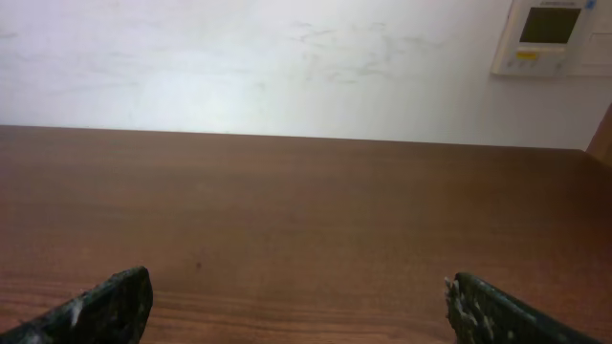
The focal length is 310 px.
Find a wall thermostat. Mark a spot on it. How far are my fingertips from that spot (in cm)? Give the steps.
Where the fingertips would meet: at (302, 285), depth ~ 9.5 cm
Wall thermostat: at (550, 33), depth ~ 51.1 cm
Ahead = object depth - fingertip depth = 51.1 - 9.5 = 41.6 cm
Right of the fingertips ~ 41.1 cm
Down from the fingertips ~ -26.4 cm
Straight-line distance = sqrt(ahead**2 + right**2 + down**2) = sqrt(41.6**2 + 41.1**2 + (-26.4)**2) = 64.2 cm
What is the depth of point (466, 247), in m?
0.360
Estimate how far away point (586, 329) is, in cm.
27.4
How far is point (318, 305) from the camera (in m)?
0.286
